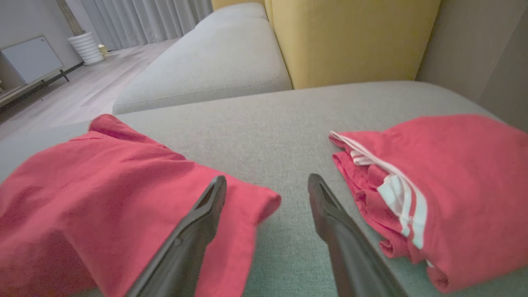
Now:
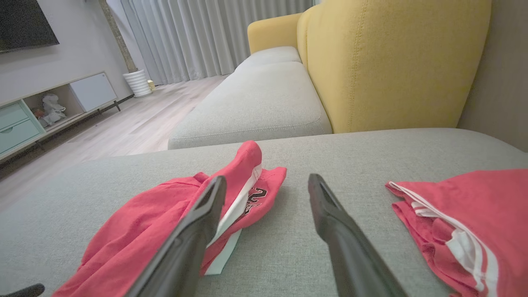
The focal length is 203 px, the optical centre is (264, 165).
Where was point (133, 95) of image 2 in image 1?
[82, 63]
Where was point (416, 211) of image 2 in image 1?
[354, 160]
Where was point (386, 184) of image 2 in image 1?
[329, 135]
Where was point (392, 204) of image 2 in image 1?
[333, 155]
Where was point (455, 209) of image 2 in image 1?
[393, 156]
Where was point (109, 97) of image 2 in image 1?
[53, 66]
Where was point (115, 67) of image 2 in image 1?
[57, 30]
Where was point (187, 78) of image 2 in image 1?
[144, 41]
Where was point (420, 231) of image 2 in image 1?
[356, 180]
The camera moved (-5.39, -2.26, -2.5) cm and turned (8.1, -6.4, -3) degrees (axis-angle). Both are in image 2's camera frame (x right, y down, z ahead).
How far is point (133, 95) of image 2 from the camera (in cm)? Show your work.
In image 1: (82, 63)
Lens distortion: too large to triangulate
Depth by eye ≈ 329.5 cm
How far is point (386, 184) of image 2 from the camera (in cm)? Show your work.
In image 1: (329, 135)
Lens distortion: small
Corrected for the turn = (329, 135) rotated by (-8.1, 6.4, 3) degrees = (355, 167)
Shift in x = 355 − 386 = -31 px
Pixels from centre = 355 − 264 = 91 px
Depth = (focal length × move right − pixels from centre × move ahead) / shift = (203 × (-5.39) − 91 × (-2.5)) / (-31) = (-1094.17 − (-227.5)) / (-31) = -866.67 / (-31) = 28.0 cm
